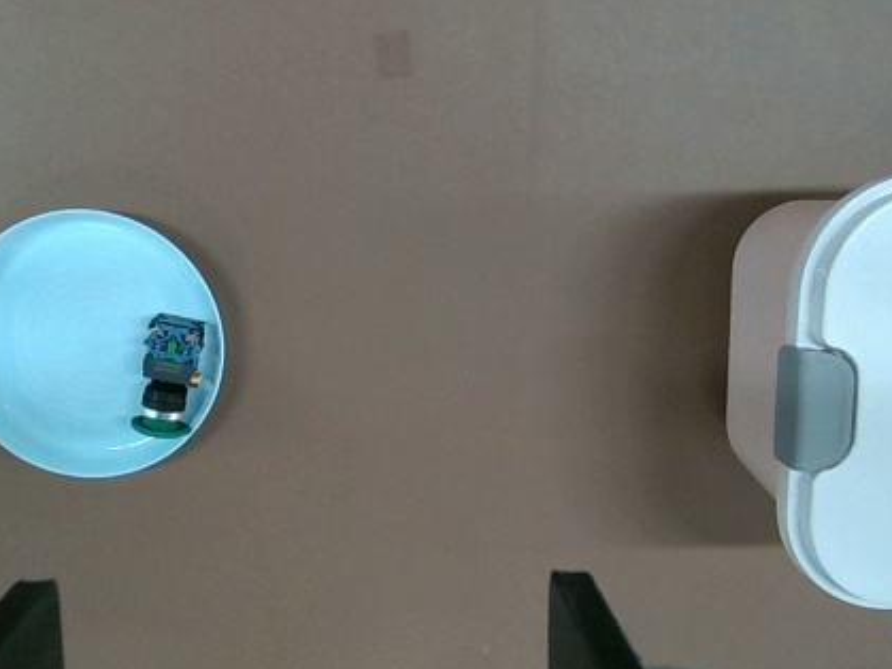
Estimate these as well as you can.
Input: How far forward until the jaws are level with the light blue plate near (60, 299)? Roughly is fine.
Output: 16 in
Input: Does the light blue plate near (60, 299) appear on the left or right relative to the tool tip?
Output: left
